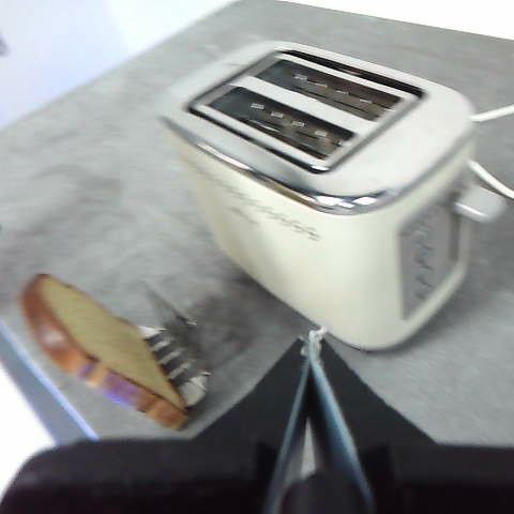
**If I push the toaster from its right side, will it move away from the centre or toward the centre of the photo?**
toward the centre

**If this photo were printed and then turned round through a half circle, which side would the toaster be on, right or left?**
left

